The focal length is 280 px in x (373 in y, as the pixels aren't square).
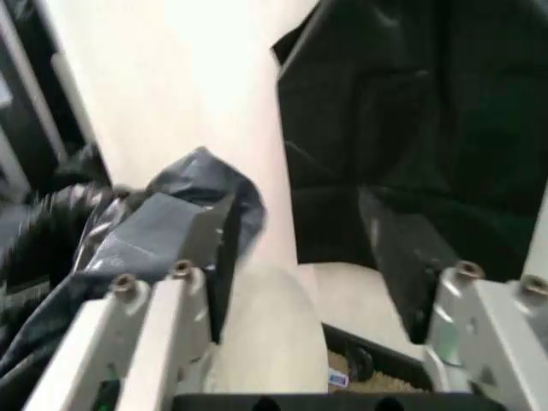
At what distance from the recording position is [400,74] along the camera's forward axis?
30.8cm

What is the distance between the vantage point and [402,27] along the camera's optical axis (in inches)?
11.52

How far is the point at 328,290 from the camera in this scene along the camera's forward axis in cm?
54.8

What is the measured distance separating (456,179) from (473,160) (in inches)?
0.91

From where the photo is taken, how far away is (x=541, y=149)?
263mm

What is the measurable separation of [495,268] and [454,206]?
0.244 ft

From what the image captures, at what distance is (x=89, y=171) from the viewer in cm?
91.7

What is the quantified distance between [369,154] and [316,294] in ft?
0.930

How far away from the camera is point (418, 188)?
343mm

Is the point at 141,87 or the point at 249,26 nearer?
the point at 249,26

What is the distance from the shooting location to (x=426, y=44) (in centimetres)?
28.5

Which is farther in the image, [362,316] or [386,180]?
[362,316]

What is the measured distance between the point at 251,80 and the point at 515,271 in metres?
0.400

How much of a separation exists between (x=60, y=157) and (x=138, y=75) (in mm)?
721

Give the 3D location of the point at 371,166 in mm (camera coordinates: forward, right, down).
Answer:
(367, 135, -41)

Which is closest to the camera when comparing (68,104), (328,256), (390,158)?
(390,158)

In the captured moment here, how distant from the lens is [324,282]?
1.788ft

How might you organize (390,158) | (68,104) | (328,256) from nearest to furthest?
(390,158), (328,256), (68,104)

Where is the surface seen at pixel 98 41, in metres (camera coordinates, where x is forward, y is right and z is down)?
(0.589, -0.364, -0.267)

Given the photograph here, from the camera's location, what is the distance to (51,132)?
1016 millimetres

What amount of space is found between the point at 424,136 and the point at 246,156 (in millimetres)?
301

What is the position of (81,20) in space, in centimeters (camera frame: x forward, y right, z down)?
(58.9, -40.1, -30.0)

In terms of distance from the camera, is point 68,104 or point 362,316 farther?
point 68,104
